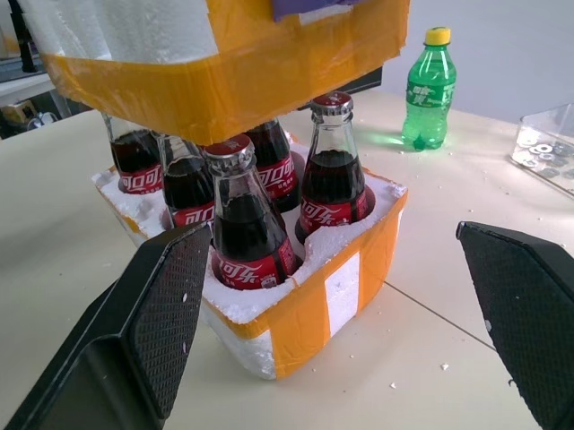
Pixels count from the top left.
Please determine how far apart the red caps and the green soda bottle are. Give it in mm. 314 millimeters
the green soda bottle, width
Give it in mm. 63 millimeters
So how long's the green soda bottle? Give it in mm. 161 millimeters
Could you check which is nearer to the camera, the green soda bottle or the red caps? The red caps
